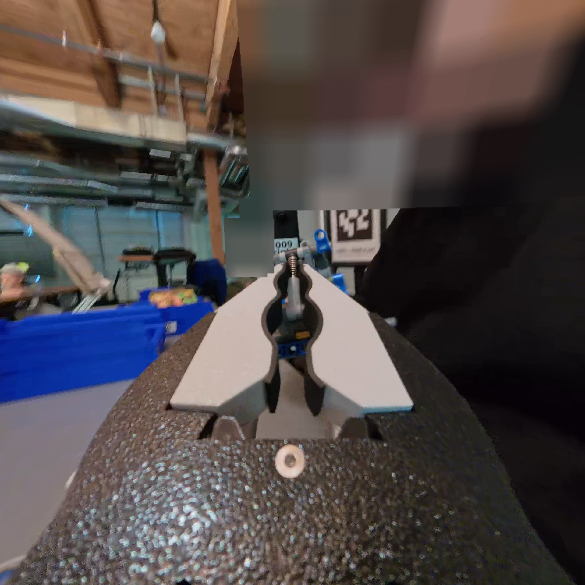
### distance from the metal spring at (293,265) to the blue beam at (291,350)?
0.048m

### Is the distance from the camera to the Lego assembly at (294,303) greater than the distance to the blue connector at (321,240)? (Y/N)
N

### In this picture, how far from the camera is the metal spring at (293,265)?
0.138m

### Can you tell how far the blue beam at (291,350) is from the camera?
0.140m

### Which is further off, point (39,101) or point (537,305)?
point (39,101)

